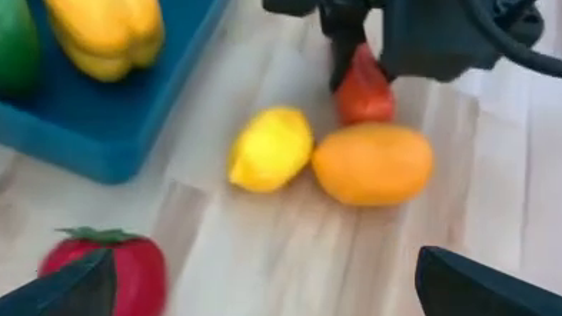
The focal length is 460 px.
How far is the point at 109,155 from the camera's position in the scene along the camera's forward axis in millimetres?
246

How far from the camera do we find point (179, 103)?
33.9cm

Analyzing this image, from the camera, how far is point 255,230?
30.4 centimetres

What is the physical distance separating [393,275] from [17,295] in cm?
27.4

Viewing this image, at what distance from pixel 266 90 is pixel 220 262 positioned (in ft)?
0.47

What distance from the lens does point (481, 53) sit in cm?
25.5

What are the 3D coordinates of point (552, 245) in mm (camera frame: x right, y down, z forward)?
(197, 65, 359)

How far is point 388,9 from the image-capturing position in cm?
25.5

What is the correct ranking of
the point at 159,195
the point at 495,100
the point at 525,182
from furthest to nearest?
the point at 495,100, the point at 525,182, the point at 159,195

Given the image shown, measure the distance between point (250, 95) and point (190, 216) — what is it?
0.11 metres

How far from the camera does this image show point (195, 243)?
28.9cm

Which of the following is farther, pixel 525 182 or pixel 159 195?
pixel 525 182

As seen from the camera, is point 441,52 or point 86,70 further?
point 86,70

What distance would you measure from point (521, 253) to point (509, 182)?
2.31 inches

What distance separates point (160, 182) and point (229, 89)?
0.10 meters

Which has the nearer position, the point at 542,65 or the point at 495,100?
the point at 542,65

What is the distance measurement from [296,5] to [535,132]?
9.83 inches

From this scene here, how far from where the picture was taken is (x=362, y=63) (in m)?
0.36

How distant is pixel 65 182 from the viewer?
0.938ft

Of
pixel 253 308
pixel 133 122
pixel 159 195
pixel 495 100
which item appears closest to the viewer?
pixel 253 308

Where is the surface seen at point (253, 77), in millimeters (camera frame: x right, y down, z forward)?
(-22, -62, 368)

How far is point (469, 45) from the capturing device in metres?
0.25

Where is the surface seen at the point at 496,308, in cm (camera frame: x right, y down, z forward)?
(3.7, 2.6, 8.3)
